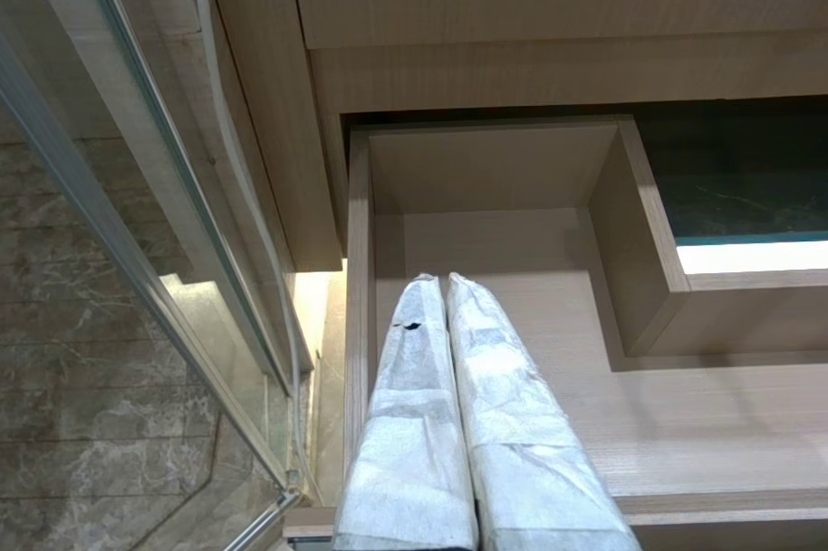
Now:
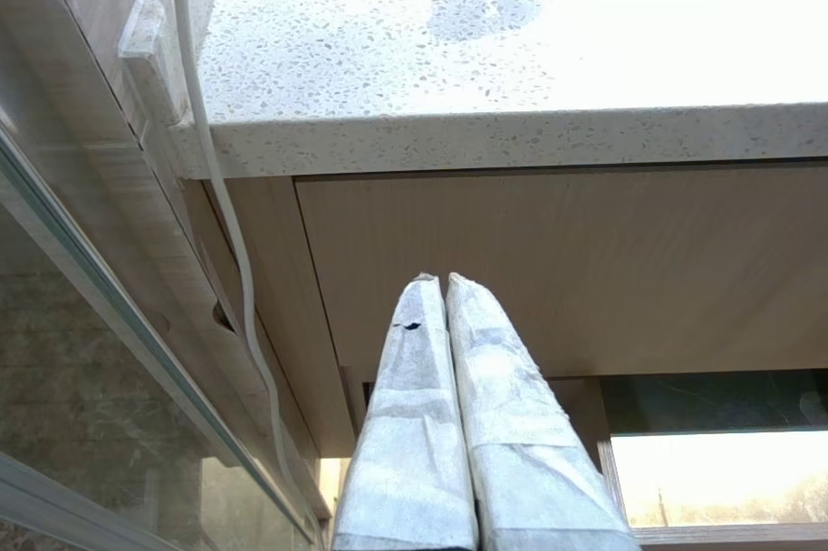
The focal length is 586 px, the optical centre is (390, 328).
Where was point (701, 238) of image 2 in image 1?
out of view
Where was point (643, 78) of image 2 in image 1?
out of view
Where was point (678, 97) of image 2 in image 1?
out of view
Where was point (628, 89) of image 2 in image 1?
out of view
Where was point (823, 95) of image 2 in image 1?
out of view
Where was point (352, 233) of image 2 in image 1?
out of view
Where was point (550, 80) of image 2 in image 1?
out of view
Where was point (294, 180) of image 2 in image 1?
out of view
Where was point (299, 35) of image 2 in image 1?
out of view
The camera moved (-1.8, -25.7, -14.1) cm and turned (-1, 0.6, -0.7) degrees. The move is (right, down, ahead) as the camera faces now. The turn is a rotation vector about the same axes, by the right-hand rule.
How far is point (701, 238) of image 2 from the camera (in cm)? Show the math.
Match in image 1: out of view, so can't triangulate
Depth by eye ~ 43.9 cm
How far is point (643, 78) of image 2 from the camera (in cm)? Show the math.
Match in image 1: out of view, so can't triangulate
Depth by eye ~ 30.1 cm
